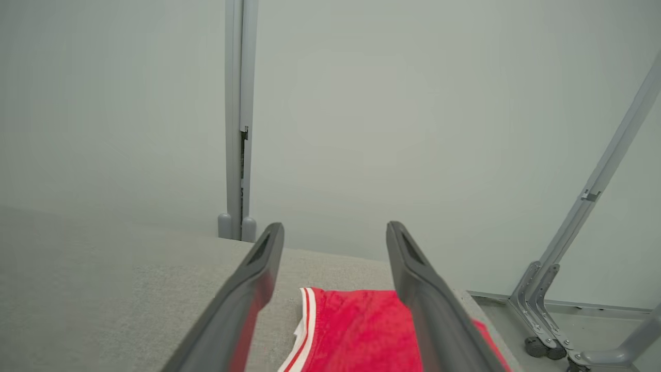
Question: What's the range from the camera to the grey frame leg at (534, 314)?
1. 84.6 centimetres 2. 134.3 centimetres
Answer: 1.

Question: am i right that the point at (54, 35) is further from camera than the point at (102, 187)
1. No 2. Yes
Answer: 1.

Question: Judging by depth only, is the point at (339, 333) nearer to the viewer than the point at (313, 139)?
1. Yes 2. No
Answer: 1.

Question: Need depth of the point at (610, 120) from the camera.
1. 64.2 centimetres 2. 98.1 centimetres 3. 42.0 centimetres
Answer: 1.

